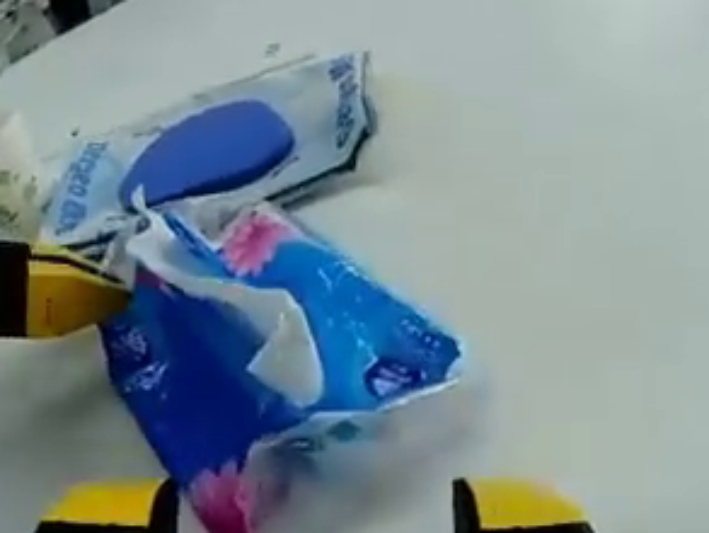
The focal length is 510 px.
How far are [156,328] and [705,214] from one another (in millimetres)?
231

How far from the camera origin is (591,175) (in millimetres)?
210

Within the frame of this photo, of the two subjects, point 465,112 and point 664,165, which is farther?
point 465,112

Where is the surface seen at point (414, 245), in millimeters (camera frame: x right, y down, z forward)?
(25, -9, 213)

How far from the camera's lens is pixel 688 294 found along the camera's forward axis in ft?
0.525

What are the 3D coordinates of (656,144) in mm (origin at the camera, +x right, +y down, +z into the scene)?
(147, -57, 211)

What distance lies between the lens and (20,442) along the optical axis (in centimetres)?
19.7

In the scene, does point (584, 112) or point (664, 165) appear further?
point (584, 112)

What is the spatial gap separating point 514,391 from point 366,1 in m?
0.380

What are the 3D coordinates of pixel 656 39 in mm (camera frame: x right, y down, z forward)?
(200, -143, 266)

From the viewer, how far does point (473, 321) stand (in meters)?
0.182

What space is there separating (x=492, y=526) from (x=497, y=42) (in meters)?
0.303

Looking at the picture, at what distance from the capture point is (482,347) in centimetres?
17.3

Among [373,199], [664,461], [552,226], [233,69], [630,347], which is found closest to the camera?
[664,461]

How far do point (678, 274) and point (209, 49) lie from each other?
0.439 meters

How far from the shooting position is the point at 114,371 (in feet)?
0.655

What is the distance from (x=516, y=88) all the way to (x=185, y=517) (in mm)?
265

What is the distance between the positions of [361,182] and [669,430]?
0.176 metres

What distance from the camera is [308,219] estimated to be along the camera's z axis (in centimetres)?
24.2

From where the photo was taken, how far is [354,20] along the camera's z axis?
1.287 feet

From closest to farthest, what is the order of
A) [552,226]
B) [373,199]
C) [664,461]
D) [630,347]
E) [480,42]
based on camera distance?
[664,461]
[630,347]
[552,226]
[373,199]
[480,42]

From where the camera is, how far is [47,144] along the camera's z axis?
1.421ft

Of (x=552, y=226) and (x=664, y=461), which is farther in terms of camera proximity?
(x=552, y=226)
